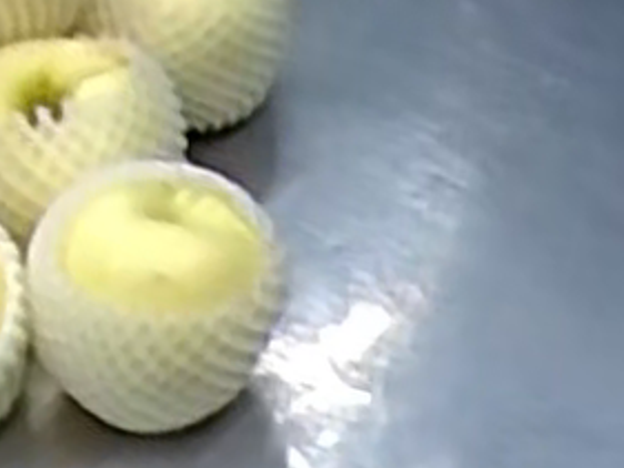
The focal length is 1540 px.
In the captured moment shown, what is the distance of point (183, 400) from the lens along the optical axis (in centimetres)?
57.8

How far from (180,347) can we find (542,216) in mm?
222

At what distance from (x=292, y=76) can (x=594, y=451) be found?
28.5 centimetres

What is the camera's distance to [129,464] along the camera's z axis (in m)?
0.609

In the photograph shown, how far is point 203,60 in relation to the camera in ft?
2.304

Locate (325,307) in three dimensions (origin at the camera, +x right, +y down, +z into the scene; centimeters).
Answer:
(0.6, 3.1, 66.7)

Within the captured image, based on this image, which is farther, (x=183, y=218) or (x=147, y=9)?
(x=147, y=9)

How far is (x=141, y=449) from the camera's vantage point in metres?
0.613

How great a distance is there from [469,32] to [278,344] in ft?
0.854

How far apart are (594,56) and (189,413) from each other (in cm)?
34.1

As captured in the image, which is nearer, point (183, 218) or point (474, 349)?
point (183, 218)

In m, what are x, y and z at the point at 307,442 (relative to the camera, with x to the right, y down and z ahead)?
(-0.001, 0.082, 0.614)

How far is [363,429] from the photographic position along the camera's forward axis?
62.0 cm

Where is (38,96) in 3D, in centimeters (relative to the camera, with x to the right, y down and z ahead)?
(-10.9, -5.6, 64.1)

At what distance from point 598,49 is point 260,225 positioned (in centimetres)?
29.7

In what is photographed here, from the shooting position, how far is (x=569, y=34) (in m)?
0.828

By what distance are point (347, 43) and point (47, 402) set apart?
27.9cm

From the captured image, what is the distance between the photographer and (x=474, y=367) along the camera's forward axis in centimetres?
64.4

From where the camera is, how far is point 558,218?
0.715 meters

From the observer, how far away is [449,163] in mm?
744
